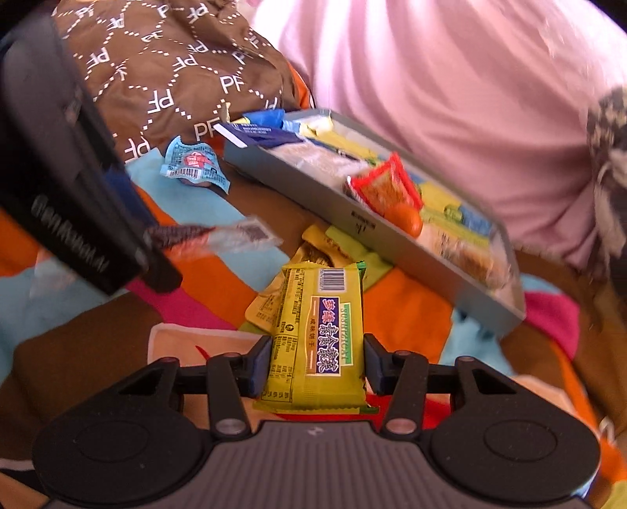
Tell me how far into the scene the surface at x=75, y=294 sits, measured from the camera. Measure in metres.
The depth is 0.122 metres.
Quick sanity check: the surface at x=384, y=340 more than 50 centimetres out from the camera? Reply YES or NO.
NO.
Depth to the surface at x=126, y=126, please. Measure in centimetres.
About 22.4 centimetres from the camera.
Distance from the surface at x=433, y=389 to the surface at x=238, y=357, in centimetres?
It comes to 6.8 centimetres.
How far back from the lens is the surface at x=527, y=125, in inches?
The surface at x=527, y=125 sits about 15.0 inches away.
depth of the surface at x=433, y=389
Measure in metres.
0.085 metres or so.
